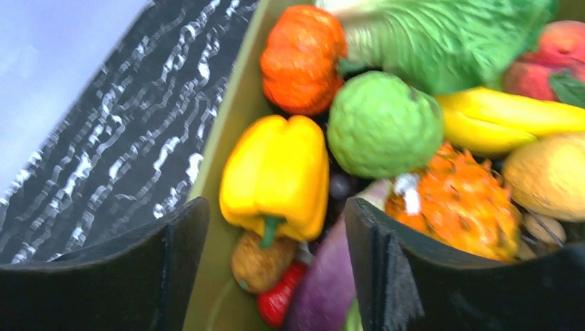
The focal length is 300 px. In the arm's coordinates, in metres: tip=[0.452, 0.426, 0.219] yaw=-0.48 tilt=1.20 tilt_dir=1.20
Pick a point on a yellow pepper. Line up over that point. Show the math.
Yellow pepper: at (274, 181)
Going straight down, the gripper lands at: (292, 212)
Error right in the picture ≈ -0.010 m
Error up in the picture ≈ 0.020 m
Picture right, in the arm's axes = (cos(yaw), sin(yaw)) = (cos(-0.48), sin(-0.48)) = (0.887, -0.462)
Picture up, in the arm's axes = (-sin(yaw), cos(yaw)) = (0.462, 0.887)
Move = error right × picture right + error up × picture up = -0.010 × (0.887, -0.462) + 0.020 × (0.462, 0.887) = (0.000, 0.022) m
Target = tip + move = (0.452, 0.426) + (0.000, 0.022) = (0.452, 0.448) m
Distance to move = √(0.000² + 0.022²) = 0.022 m
Lined up already (within 0.02 m)? 0.022 ≥ 0.02, so no
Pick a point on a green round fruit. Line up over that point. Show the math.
Green round fruit: at (384, 130)
Going straight down, the gripper lands at: (292, 212)
Error right in the picture ≈ 0.057 m
Error up in the picture ≈ 0.043 m
Picture right, in the arm's axes = (cos(yaw), sin(yaw)) = (cos(-0.48), sin(-0.48)) = (0.887, -0.462)
Picture up, in the arm's axes = (-sin(yaw), cos(yaw)) = (0.462, 0.887)
Move = error right × picture right + error up × picture up = 0.057 × (0.887, -0.462) + 0.043 × (0.462, 0.887) = (0.070, 0.012) m
Target = tip + move = (0.452, 0.426) + (0.070, 0.012) = (0.522, 0.438) m
Distance to move = √(0.070² + 0.012²) = 0.071 m
Lined up already (within 0.02 m)? 0.071 ≥ 0.02, so no
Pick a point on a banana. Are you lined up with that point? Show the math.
Banana: at (496, 121)
Going straight down, the gripper lands at: (292, 212)
Error right in the picture ≈ 0.140 m
Error up in the picture ≈ 0.068 m
Picture right, in the arm's axes = (cos(yaw), sin(yaw)) = (cos(-0.48), sin(-0.48)) = (0.887, -0.462)
Picture up, in the arm's axes = (-sin(yaw), cos(yaw)) = (0.462, 0.887)
Move = error right × picture right + error up × picture up = 0.140 × (0.887, -0.462) + 0.068 × (0.462, 0.887) = (0.156, -0.004) m
Target = tip + move = (0.452, 0.426) + (0.156, -0.004) = (0.608, 0.422) m
Distance to move = √(0.156² + (-0.004)²) = 0.156 m
Lined up (within 0.02 m)? 0.156 ≥ 0.02, so no
